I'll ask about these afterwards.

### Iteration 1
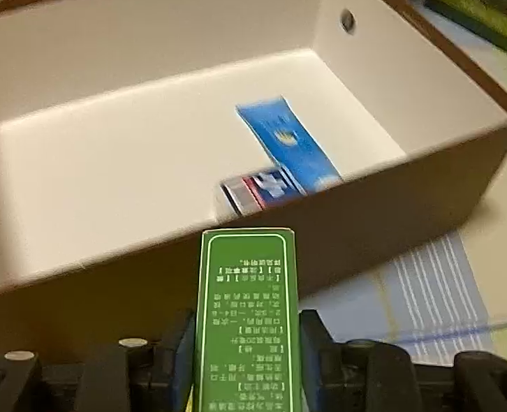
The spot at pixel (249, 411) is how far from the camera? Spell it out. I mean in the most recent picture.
twelve centimetres

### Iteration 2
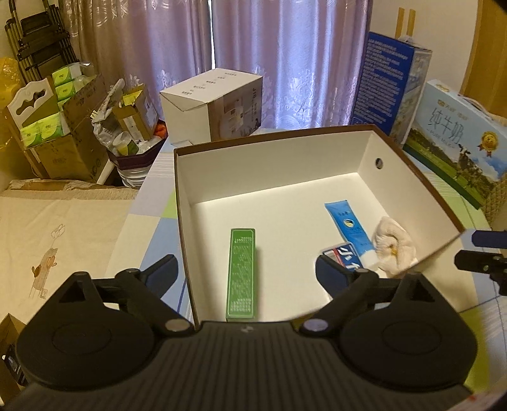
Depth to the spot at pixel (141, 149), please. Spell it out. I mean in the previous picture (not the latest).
forty centimetres

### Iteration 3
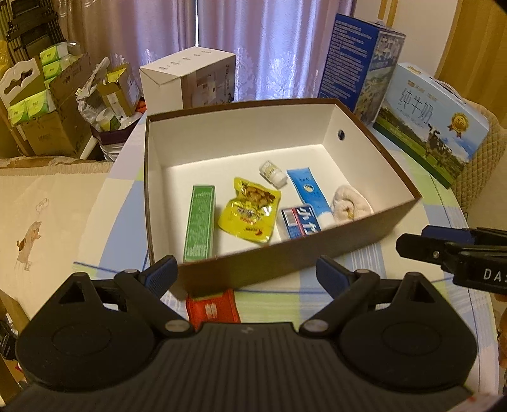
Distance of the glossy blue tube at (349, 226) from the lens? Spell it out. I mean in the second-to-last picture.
thirty-five centimetres
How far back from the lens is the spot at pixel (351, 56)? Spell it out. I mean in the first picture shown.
forty-six centimetres
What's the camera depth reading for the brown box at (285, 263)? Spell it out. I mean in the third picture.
twenty-seven centimetres
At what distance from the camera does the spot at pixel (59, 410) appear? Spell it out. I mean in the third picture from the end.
nine centimetres
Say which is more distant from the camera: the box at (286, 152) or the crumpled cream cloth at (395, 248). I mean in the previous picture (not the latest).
the box
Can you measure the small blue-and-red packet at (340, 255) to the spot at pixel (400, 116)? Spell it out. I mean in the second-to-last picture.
thirty-one centimetres
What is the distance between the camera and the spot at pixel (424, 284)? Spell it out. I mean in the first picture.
thirty-five centimetres
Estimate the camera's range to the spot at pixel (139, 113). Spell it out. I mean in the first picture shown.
forty-three centimetres
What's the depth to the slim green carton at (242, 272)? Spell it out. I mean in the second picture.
twenty-five centimetres
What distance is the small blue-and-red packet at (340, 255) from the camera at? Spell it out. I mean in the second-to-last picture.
twenty-nine centimetres
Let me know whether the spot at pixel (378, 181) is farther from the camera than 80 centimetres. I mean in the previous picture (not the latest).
nope
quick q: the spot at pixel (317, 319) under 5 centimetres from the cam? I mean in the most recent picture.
nope
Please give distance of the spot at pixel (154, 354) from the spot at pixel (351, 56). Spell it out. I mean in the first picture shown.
forty-one centimetres
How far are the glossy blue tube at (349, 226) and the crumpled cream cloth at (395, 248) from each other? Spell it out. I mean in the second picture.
nine centimetres
